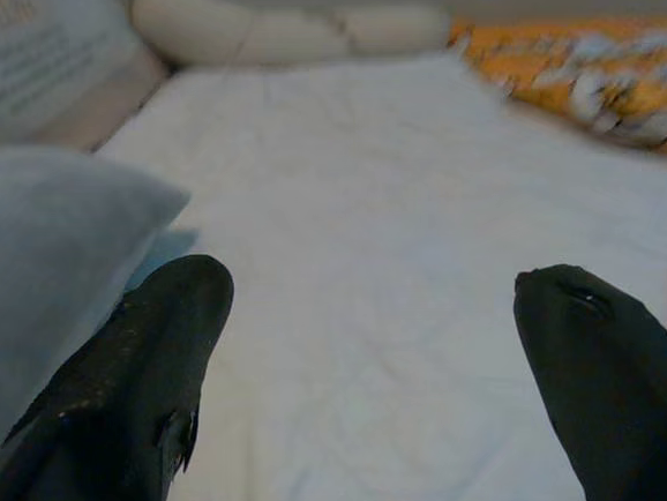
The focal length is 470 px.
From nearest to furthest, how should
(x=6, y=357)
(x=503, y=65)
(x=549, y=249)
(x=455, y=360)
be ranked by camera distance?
1. (x=6, y=357)
2. (x=455, y=360)
3. (x=549, y=249)
4. (x=503, y=65)

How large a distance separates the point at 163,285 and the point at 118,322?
1.3 centimetres

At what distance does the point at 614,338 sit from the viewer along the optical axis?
0.070 m

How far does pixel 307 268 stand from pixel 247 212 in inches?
5.46

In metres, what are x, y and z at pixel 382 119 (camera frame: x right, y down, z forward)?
(0.085, -0.223, 0.813)

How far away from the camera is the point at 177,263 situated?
0.305 ft

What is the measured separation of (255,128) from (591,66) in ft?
2.161

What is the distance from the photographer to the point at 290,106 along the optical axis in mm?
882

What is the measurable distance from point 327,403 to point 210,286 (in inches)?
11.28

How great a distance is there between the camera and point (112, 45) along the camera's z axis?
2.950ft

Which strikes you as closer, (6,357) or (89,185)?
(6,357)

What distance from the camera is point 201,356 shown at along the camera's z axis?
0.288 feet

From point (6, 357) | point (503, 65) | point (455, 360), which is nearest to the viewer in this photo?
point (6, 357)

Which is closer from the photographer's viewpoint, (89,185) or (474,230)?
(89,185)

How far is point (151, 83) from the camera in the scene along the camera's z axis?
3.256 ft

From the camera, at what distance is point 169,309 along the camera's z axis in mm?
76

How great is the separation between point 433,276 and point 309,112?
492 millimetres

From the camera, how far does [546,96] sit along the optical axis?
77.0 cm

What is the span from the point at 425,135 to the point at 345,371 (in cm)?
48.2

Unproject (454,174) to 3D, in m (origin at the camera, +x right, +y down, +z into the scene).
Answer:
(0.162, -0.100, 0.636)

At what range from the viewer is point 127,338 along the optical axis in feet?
0.222

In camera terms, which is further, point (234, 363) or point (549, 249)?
point (549, 249)

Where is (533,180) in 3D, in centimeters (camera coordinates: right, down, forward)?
(25.7, -8.9, 60.9)
